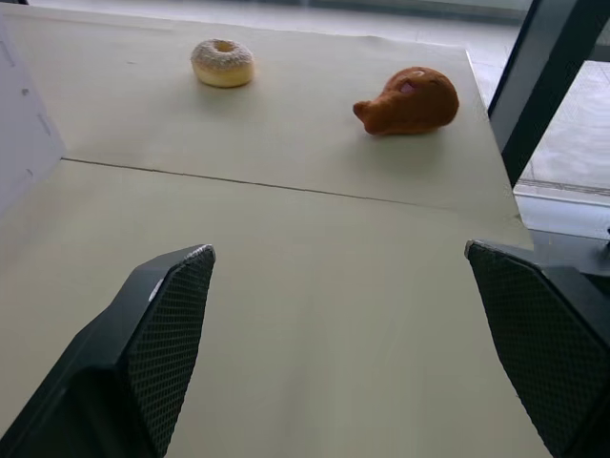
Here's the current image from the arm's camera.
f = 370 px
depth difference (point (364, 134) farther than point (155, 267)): 34.0 cm.
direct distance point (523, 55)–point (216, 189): 82.8 cm.
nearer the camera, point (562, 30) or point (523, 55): Point (562, 30).
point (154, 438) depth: 6.4 cm.
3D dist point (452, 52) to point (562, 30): 25.4 cm.
